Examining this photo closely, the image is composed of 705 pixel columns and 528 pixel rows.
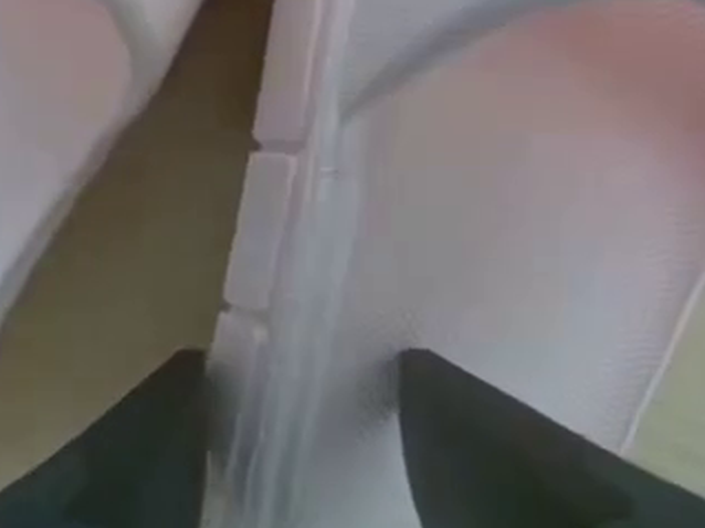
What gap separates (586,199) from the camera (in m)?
0.144

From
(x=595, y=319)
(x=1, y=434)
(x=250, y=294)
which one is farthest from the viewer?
(x=595, y=319)

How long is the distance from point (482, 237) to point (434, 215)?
0.012 meters

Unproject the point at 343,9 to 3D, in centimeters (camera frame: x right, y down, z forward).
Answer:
(-0.1, -3.5, 9.9)

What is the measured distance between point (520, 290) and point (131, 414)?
0.278 ft

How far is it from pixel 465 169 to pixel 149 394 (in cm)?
7.0

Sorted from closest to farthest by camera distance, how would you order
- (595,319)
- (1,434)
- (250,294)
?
(250,294) < (1,434) < (595,319)

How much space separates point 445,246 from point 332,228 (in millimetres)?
29

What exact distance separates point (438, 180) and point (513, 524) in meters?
0.064

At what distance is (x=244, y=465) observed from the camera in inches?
4.33

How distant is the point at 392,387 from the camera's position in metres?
0.130

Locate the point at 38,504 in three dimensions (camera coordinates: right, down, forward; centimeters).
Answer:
(-2.6, 2.0, 5.8)

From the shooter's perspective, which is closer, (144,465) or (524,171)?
(144,465)

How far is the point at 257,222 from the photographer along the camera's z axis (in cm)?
10.7

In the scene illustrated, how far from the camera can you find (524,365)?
0.146 meters

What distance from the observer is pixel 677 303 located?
0.164 meters

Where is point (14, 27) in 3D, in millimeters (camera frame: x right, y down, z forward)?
(-58, -41, 115)

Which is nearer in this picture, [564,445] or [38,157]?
[564,445]

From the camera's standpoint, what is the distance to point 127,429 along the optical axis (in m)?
0.074

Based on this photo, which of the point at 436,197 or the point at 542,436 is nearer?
the point at 542,436

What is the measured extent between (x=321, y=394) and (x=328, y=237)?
2.9 cm

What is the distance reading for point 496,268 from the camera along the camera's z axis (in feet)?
0.449

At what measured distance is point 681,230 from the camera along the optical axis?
0.156m
